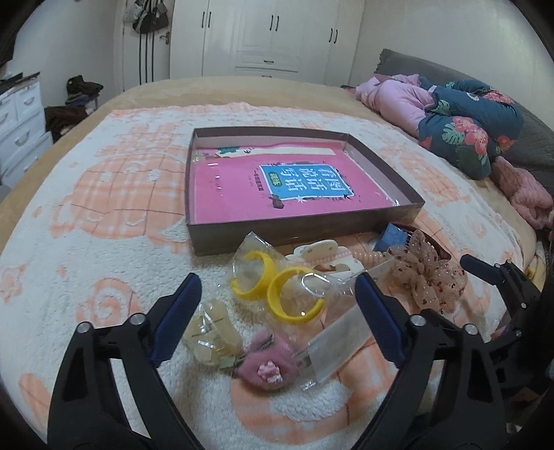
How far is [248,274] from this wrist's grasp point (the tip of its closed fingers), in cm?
2.6

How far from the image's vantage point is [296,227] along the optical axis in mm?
196

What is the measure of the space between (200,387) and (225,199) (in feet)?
0.650

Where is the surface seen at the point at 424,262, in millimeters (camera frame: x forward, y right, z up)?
(178, 151, -43)

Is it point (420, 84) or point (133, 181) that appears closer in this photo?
point (133, 181)

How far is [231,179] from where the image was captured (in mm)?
277

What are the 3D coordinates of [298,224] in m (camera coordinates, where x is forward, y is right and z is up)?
(0.192, 0.020, -0.003)

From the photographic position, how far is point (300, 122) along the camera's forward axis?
0.487 meters

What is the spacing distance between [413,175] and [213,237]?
1.429 ft

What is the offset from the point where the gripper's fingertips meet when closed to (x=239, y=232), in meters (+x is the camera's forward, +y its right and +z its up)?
(0.048, -0.031, 0.024)

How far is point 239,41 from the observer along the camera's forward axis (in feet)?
5.944

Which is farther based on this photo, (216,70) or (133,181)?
(216,70)

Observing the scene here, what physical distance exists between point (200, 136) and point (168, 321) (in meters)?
0.319

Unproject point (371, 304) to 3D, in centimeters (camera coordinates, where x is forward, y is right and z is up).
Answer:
(8.8, 4.4, -3.9)

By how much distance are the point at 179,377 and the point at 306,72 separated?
9.942 ft

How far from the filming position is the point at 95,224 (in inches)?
7.18

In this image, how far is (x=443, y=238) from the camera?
9.87 inches

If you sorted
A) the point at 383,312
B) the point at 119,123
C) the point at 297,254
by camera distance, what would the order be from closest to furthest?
the point at 383,312 < the point at 297,254 < the point at 119,123

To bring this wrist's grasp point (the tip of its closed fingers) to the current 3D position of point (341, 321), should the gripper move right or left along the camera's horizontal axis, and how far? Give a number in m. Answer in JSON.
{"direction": "right", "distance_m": 0.042}

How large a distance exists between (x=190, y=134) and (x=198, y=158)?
114mm

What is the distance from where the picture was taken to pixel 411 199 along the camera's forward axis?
0.273m

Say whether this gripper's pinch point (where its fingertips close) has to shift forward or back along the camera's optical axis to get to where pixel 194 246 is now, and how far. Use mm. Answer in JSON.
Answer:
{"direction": "forward", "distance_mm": 46}

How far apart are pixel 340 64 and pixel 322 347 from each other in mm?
3216

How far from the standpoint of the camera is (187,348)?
0.119m

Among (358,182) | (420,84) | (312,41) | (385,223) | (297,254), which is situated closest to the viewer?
(297,254)

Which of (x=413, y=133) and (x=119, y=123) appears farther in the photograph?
(x=413, y=133)

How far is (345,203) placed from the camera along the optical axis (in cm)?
27.7
